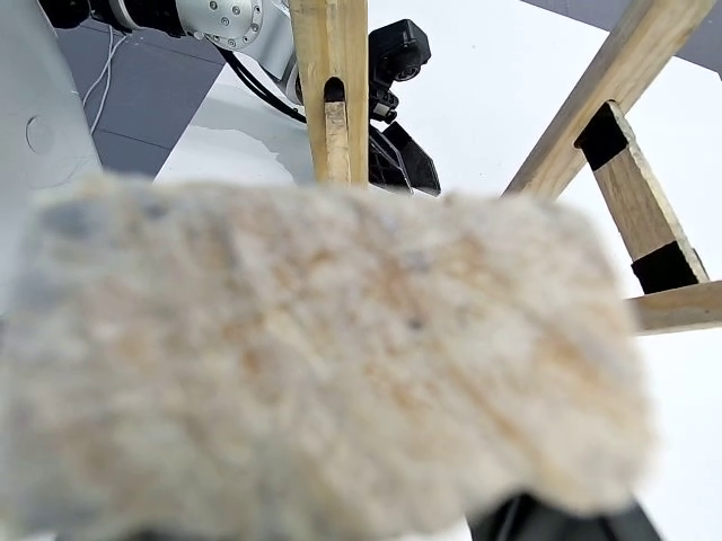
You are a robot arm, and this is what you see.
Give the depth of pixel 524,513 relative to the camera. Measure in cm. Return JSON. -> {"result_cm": 8}
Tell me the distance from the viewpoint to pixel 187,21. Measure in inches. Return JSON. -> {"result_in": 12}
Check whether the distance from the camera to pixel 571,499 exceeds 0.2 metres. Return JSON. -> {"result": false}
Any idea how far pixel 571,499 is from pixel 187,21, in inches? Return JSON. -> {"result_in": 17}
